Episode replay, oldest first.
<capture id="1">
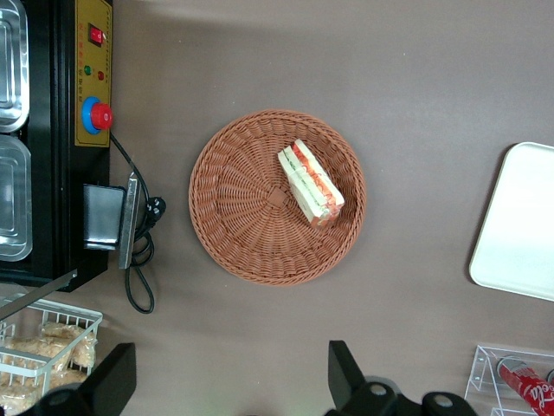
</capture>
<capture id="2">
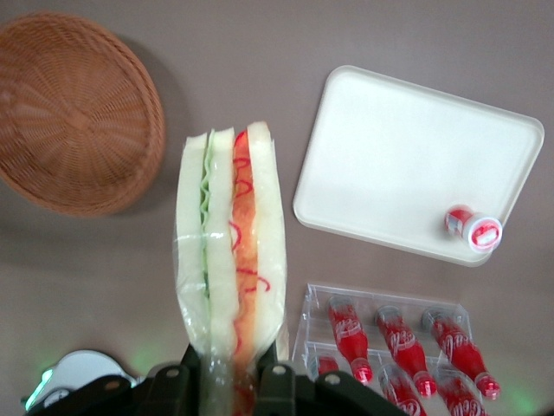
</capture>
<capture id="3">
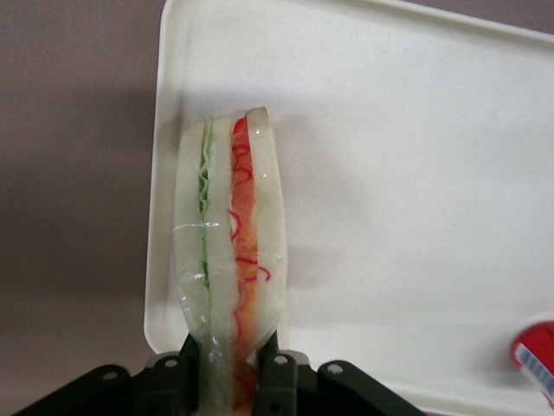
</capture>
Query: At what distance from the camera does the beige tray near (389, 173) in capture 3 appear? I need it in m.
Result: 0.206 m
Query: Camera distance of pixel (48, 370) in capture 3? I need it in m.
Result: 0.285 m
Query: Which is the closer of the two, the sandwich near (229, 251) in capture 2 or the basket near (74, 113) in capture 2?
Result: the sandwich
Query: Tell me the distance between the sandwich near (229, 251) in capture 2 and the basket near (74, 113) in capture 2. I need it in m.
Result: 0.528 m
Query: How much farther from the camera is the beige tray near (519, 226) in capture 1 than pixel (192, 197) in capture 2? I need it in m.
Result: 0.447 m
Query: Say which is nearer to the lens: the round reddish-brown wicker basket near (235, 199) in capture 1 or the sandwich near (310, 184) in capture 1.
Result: the sandwich
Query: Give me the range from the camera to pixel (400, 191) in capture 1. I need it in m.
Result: 0.596 m
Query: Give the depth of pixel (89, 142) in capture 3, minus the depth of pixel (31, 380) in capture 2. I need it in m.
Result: -0.492 m
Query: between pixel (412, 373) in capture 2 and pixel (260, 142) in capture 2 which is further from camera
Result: pixel (412, 373) in capture 2
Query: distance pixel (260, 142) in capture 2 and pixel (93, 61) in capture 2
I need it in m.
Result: 0.488 m
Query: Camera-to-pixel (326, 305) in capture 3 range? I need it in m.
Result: 0.245 m
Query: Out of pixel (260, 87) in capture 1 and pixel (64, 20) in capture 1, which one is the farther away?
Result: pixel (260, 87) in capture 1
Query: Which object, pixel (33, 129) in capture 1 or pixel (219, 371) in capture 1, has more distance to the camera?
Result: pixel (219, 371) in capture 1
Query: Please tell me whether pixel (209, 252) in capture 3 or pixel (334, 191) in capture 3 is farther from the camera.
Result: pixel (334, 191) in capture 3
